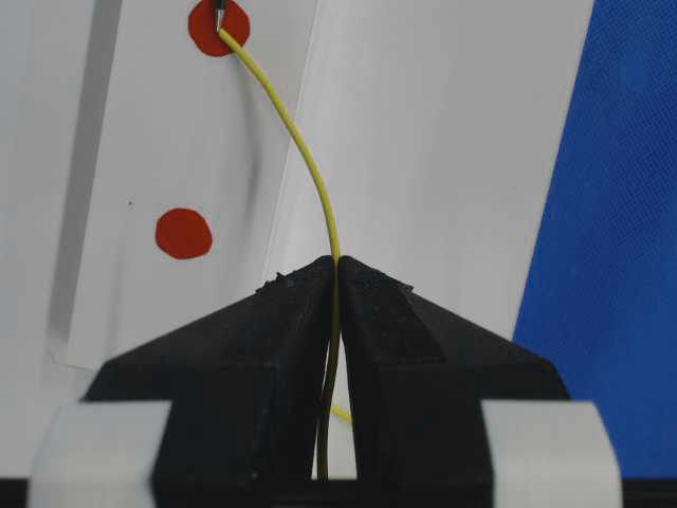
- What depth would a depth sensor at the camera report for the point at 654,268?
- 0.236 m
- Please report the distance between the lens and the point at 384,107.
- 0.216 m
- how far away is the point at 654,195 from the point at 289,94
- 0.132 m
